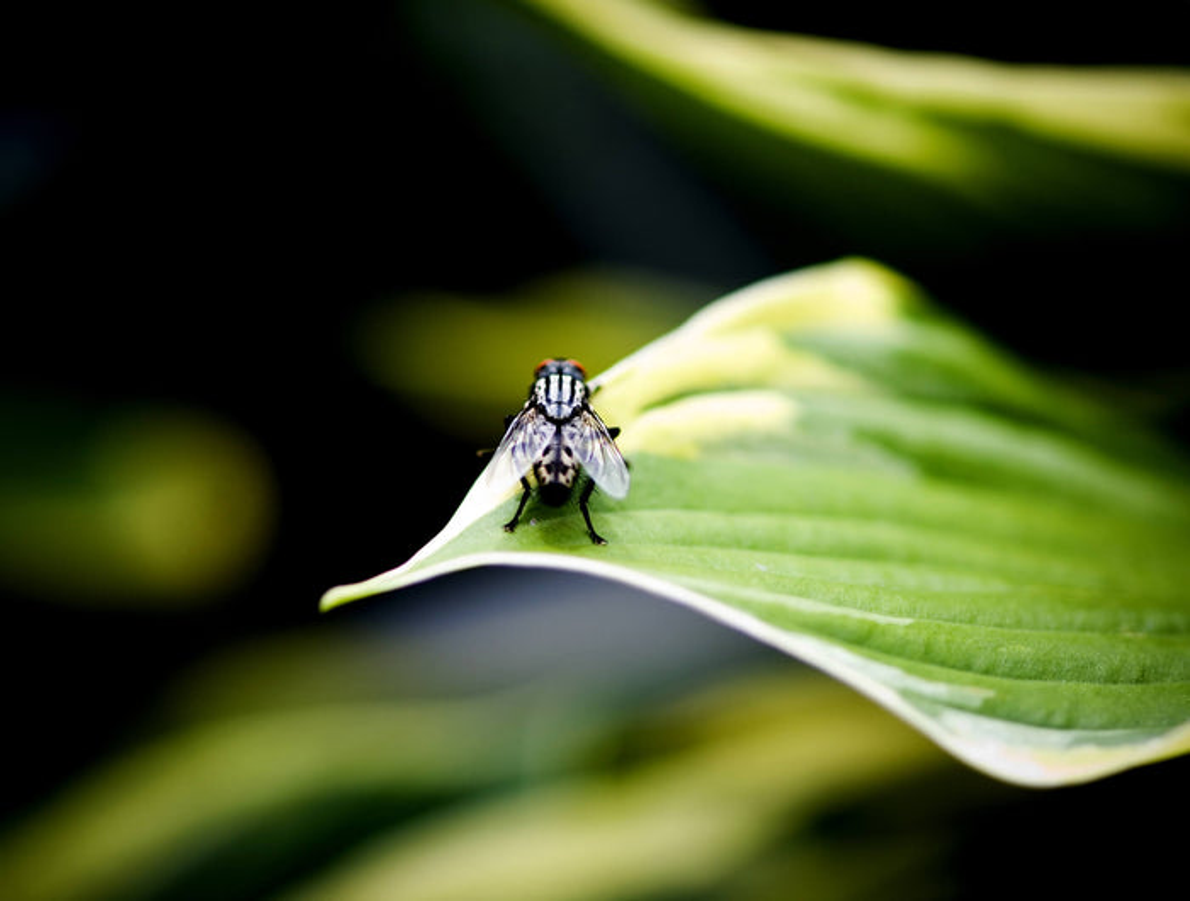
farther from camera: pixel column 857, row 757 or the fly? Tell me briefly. It's pixel column 857, row 757.
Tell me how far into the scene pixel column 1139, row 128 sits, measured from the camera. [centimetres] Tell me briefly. Close to 10.8 cm.
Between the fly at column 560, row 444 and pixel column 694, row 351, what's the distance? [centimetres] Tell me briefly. Looks like 1.2 cm.
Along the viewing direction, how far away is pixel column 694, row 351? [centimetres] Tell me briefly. Estimated at 9.3 cm.
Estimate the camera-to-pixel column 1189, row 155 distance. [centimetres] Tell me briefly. 10.9 cm.
